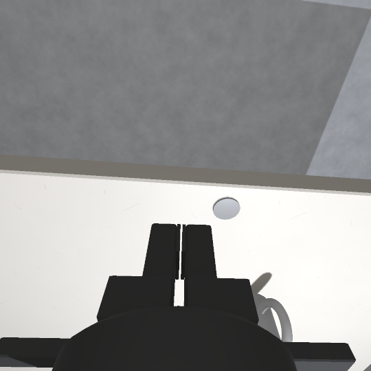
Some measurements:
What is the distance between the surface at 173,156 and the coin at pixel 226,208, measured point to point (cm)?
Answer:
81.2 centimetres.
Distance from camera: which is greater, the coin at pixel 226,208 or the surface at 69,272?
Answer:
The surface at 69,272.
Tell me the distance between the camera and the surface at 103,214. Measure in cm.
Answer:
23.6 centimetres.
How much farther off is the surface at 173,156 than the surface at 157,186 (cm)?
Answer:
80.8 centimetres.
